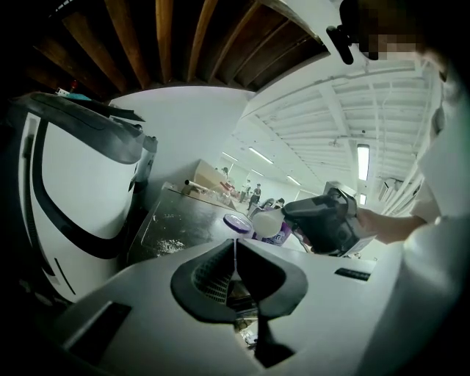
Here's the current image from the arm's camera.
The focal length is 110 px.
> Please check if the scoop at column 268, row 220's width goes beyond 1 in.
Yes
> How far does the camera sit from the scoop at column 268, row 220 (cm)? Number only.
17.4
